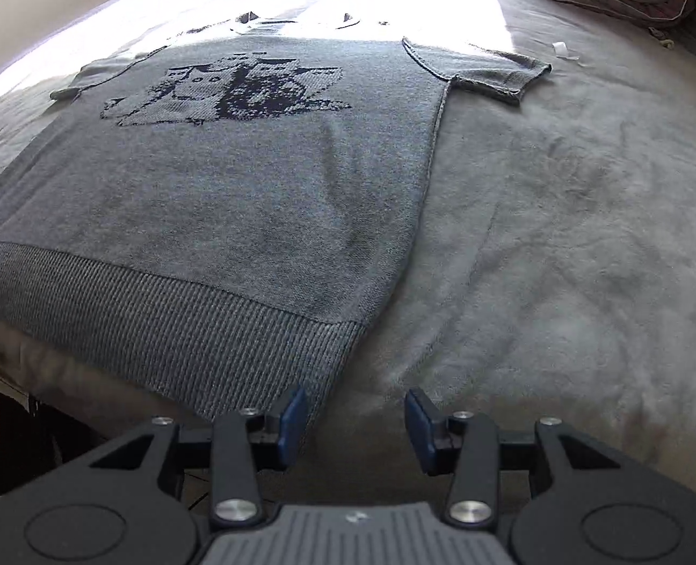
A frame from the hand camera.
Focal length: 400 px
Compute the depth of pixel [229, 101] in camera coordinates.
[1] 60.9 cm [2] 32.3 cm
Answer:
2
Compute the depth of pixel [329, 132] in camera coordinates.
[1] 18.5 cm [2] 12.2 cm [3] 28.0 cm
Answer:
3
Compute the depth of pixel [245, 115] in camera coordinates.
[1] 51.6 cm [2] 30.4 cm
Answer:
2
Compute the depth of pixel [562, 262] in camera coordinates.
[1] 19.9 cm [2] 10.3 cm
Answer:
1
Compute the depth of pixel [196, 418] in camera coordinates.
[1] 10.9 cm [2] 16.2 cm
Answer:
2
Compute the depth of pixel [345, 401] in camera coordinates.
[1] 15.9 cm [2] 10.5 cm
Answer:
1
